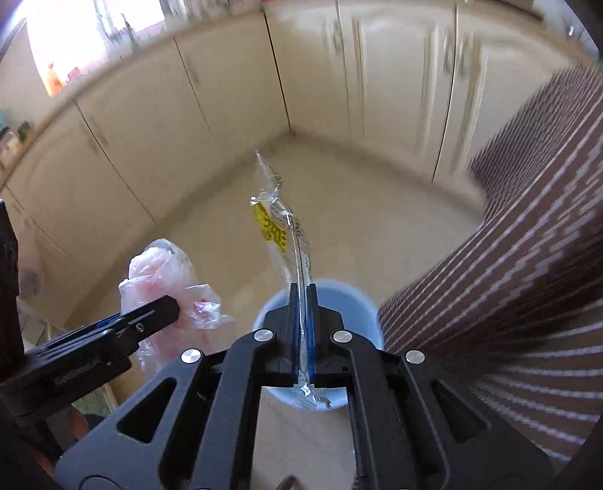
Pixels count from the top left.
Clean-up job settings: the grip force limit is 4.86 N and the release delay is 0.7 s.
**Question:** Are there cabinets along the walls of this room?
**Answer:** Yes, cream-coloured cabinets line the walls.

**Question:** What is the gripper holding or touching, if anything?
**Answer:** A clear, crinkled plastic wrapper.

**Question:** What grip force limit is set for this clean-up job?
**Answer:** 4.86 N

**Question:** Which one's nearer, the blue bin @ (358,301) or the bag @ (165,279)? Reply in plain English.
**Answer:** The bag is nearer.

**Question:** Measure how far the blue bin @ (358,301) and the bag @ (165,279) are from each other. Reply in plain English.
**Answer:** Looks like 13.7 inches.

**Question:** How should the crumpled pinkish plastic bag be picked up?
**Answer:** Pinch a loose fold and lift gently.

